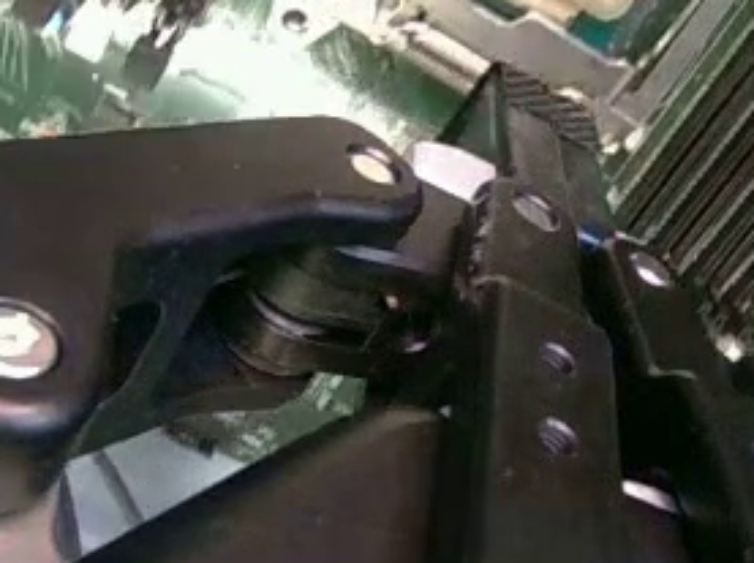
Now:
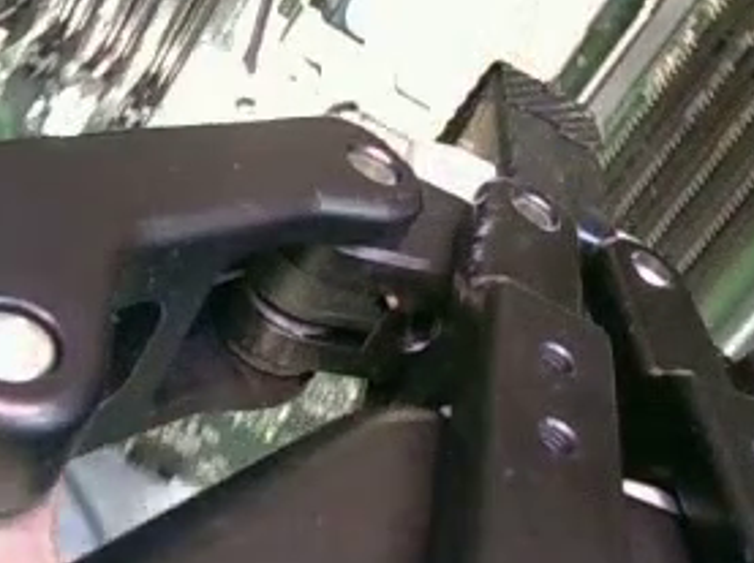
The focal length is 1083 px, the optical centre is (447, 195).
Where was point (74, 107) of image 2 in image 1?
[98, 23]
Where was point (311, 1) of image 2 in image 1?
out of view
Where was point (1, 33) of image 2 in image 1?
out of view
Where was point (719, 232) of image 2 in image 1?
out of view
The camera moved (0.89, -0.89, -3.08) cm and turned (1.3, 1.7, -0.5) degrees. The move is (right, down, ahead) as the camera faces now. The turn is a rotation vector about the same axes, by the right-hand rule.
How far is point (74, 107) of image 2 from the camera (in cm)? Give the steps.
In image 1: (98, 23)
Lens distortion: small
Corrected for the turn = (98, 23) rotated by (-1.3, -1.7, 0.5) degrees = (65, 43)
Disparity in y = 43 - 107 = -64 px
Pixels from centre = 43 - 195 = -152 px
Depth = (focal length · move down - pixels from centre · move ahead) / disparity = (1083 · (-0.89) - (-152) · (-3.08)) / (-64) = (-963.87 - 468.16) / (-64) = -1432.03 / (-64) = 22.4 cm
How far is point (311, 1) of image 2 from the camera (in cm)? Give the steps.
In image 1: out of view, so can't triangulate
Estimated depth ≈ 21.9 cm
